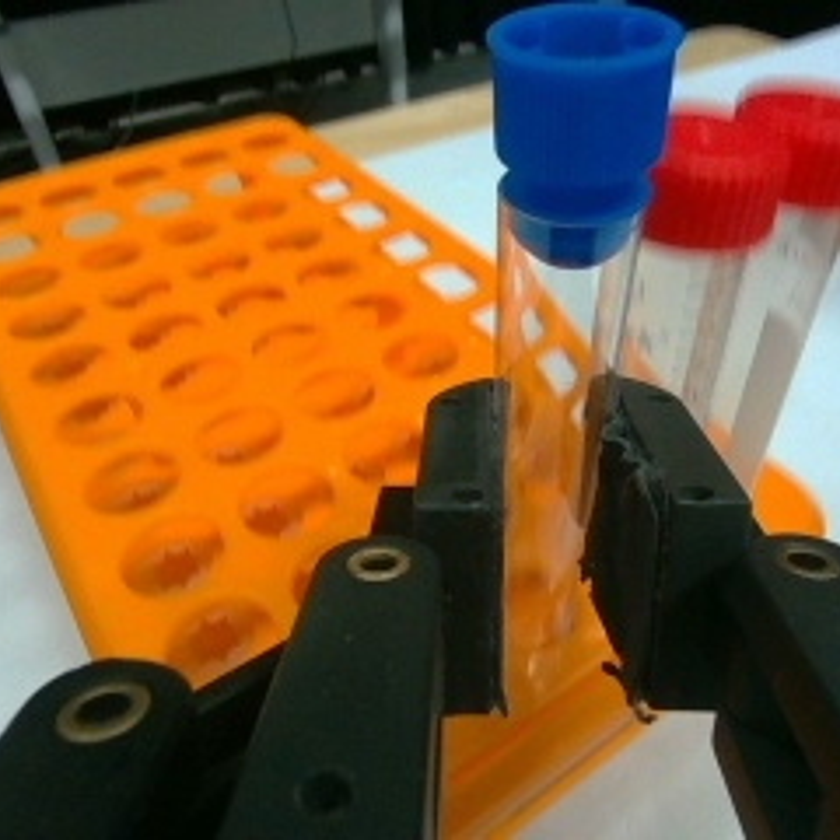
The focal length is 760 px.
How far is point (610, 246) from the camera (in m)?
0.064
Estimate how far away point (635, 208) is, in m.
0.063
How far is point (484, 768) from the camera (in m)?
0.105
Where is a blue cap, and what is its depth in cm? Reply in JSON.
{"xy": [575, 159], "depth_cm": 5.8}
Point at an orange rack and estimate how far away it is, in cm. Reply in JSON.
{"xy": [169, 400], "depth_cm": 16.7}
